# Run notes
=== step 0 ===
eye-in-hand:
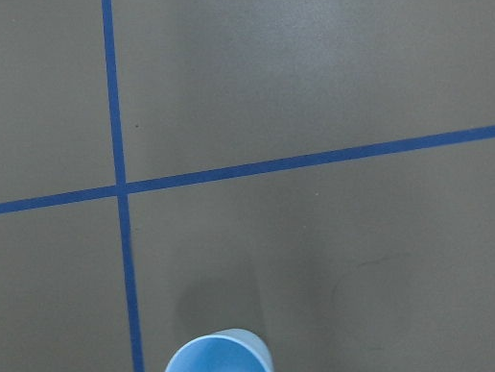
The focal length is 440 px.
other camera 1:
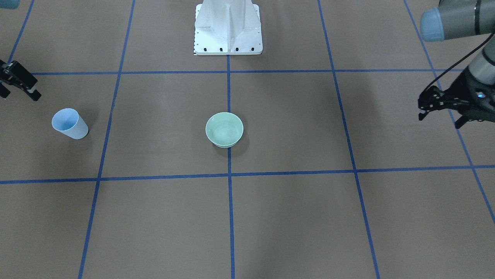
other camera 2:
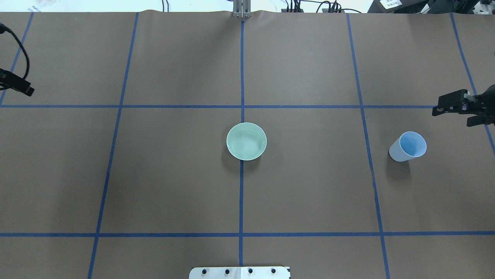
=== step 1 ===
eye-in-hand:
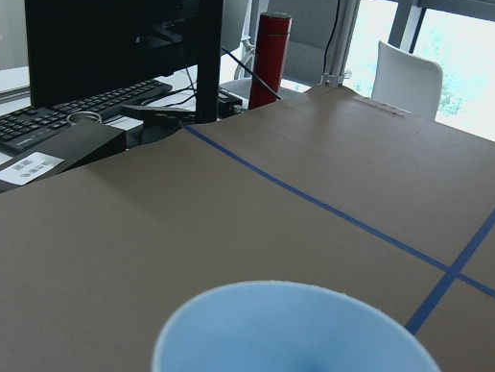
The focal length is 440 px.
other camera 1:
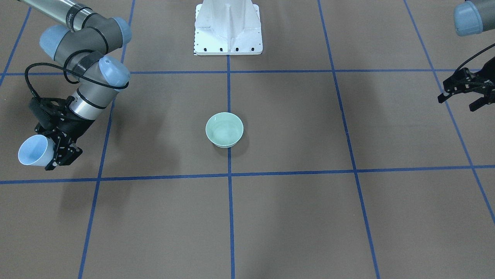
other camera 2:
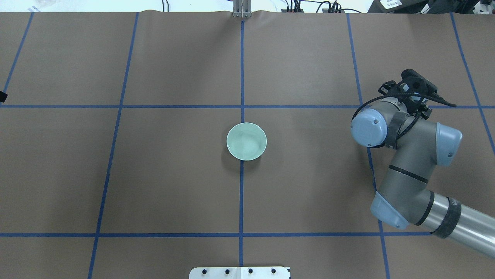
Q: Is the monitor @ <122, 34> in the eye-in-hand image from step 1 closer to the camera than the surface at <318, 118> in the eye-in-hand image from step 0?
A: No.
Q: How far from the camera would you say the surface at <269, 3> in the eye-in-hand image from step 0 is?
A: 408 mm.
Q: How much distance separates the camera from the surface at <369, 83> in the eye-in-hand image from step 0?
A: 387 mm.
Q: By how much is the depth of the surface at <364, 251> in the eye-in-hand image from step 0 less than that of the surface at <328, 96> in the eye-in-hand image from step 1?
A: 479 mm.
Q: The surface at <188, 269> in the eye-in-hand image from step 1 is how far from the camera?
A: 404 mm.
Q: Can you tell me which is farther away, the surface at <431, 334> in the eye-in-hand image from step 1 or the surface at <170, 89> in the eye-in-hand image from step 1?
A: The surface at <170, 89> in the eye-in-hand image from step 1.
